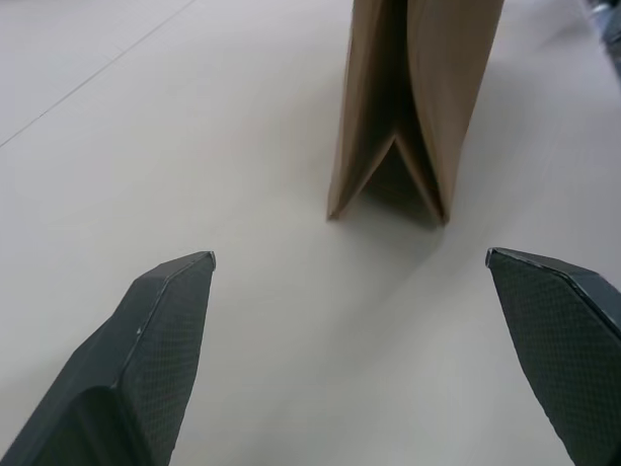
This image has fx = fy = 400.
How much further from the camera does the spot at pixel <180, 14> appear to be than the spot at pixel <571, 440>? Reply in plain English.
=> That's about 28.0 cm.
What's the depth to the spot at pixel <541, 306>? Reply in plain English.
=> 7.9 cm or so.
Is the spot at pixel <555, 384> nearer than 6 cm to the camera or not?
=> No
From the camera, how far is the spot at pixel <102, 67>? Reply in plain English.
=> Looks like 30.2 cm.
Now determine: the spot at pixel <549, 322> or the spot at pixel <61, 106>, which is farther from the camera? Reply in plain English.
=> The spot at pixel <61, 106> is farther.
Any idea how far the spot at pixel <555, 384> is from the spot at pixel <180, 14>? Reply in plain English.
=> roughly 38.9 cm
